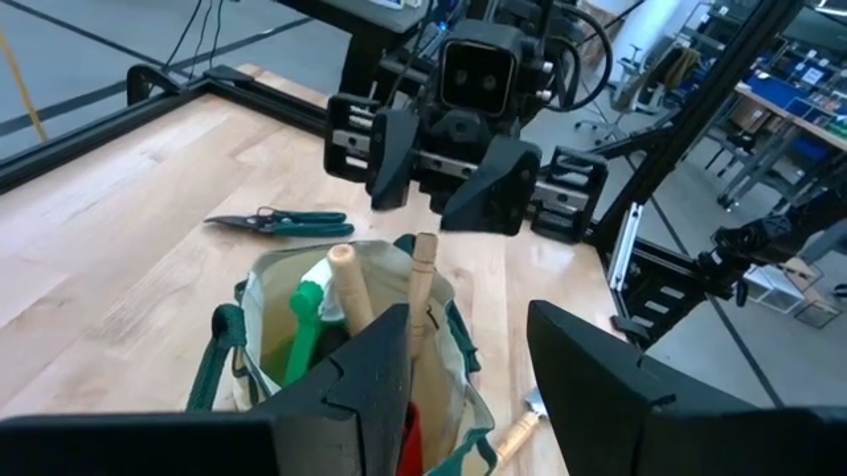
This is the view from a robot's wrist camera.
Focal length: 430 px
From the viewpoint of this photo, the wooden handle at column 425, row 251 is 11.9 inches away.
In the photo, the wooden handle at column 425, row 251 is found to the left of the gripper.
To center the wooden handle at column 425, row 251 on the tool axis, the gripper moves 0.5 inches to the left and 2.1 inches down.
